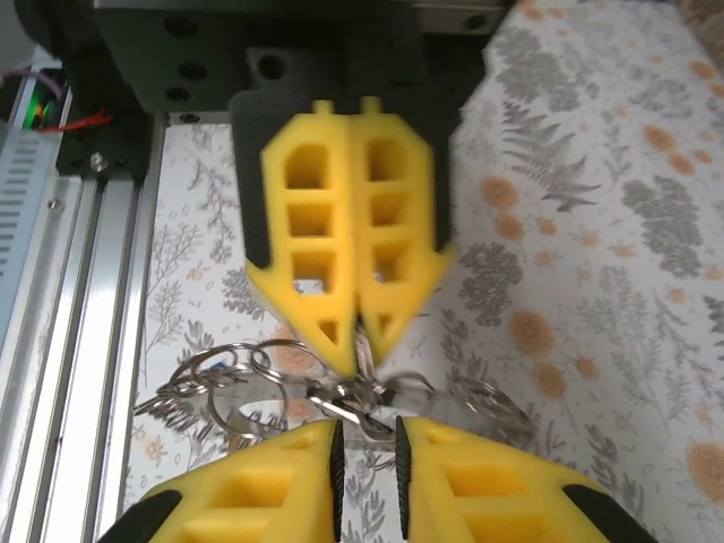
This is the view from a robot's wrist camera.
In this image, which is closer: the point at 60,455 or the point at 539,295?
The point at 60,455.
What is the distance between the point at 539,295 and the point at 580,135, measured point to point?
Around 22.5 cm.
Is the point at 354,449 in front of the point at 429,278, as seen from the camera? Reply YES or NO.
NO.
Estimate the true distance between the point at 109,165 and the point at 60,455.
Around 23.2 cm.
